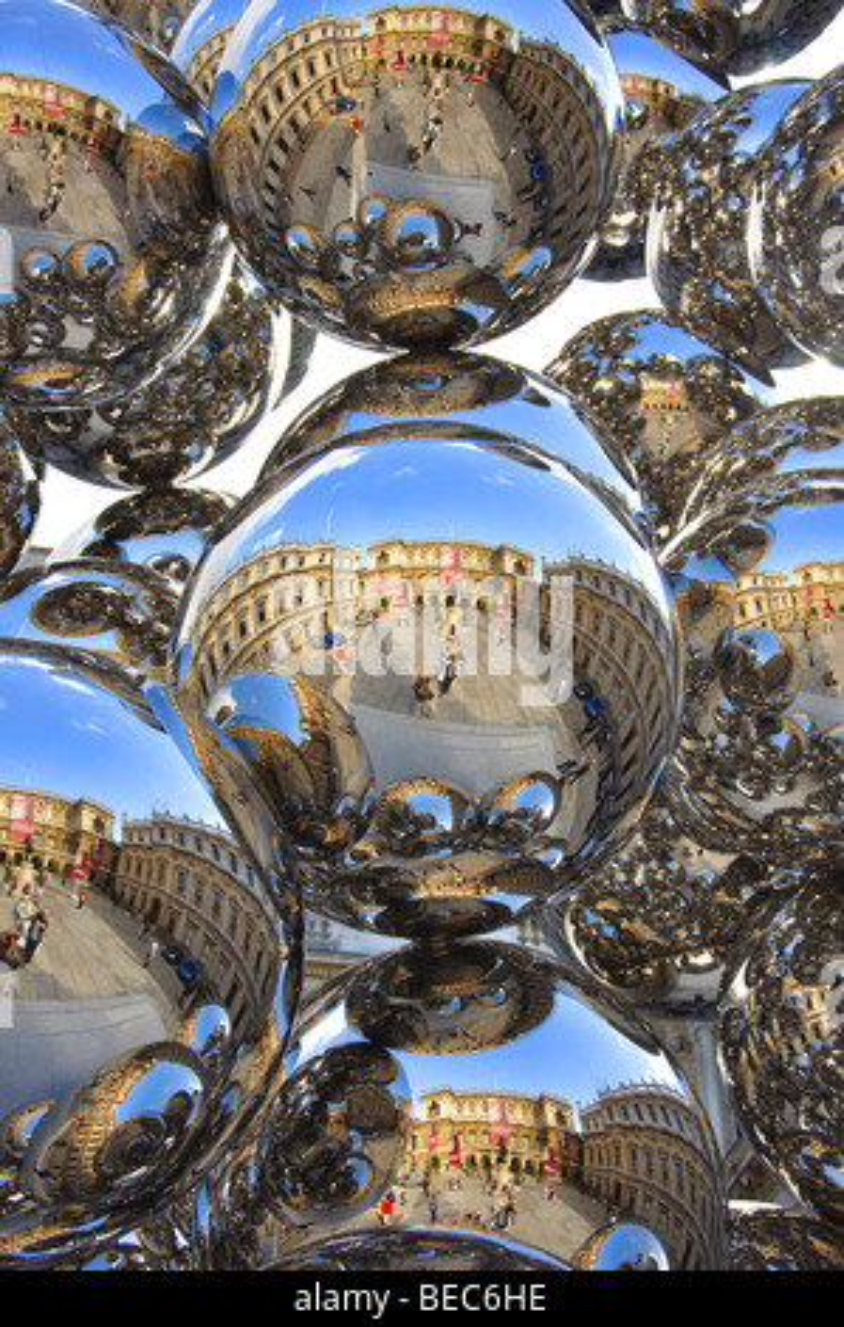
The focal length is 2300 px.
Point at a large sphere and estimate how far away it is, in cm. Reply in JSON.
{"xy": [438, 645], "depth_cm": 408.0}
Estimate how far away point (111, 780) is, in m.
3.914
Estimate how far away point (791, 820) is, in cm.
468.2
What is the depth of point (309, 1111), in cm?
435.7
